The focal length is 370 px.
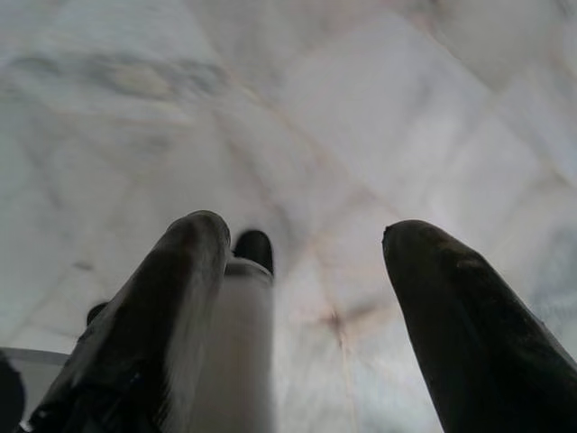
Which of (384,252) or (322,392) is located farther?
(322,392)

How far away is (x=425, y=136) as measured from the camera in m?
0.688

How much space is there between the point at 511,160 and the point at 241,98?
1.737ft

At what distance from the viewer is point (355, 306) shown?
0.675 metres

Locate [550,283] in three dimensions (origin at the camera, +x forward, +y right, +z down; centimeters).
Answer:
(70.0, 51.5, 15.2)

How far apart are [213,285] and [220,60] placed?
671 mm

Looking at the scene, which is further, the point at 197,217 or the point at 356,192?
the point at 356,192

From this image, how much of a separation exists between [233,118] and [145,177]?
19.6 cm

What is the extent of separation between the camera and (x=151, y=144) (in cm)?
68.0

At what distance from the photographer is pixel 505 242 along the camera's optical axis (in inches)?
27.34

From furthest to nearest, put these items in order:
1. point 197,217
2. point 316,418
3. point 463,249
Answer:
point 316,418 > point 197,217 > point 463,249

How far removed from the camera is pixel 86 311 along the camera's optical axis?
2.188 ft

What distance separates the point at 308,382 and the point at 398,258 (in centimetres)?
65.7

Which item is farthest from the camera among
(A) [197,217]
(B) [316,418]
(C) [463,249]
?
(B) [316,418]

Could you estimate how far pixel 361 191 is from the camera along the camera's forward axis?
681 millimetres

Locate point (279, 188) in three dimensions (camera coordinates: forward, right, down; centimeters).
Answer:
(67.7, -1.3, -3.4)

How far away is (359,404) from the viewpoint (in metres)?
0.669

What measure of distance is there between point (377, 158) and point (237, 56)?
32.3cm

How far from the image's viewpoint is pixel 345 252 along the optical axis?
67.8 cm

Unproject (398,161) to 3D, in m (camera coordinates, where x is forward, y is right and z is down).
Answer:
(0.685, 0.211, -0.083)

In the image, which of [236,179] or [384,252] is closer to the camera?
[384,252]

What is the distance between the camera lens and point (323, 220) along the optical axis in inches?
26.69

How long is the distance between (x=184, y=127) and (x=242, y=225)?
0.212m
